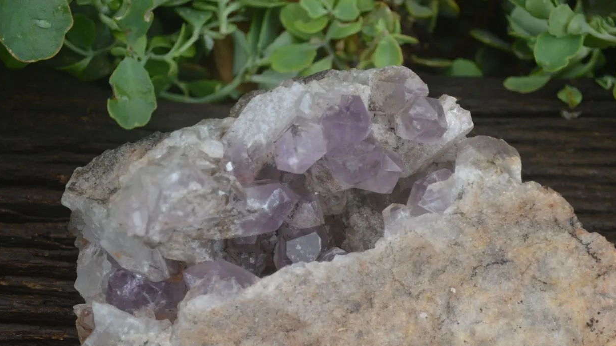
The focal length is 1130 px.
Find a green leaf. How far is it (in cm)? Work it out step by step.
Pixel: (130, 95)
Edge pixels: (129, 57), (132, 127)
Apparent size = √((132 − 129)² + (127 − 57)²) = 70 px
Real size ≈ 2.7 cm
Depth = focal length × real size ÷ apparent size = 1130 × 2.7 ÷ 70 = 43.6 cm
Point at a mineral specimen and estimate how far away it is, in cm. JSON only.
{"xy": [339, 264], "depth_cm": 35.6}
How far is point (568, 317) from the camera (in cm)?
36.2
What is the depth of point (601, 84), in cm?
47.9
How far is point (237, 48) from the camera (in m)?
0.484
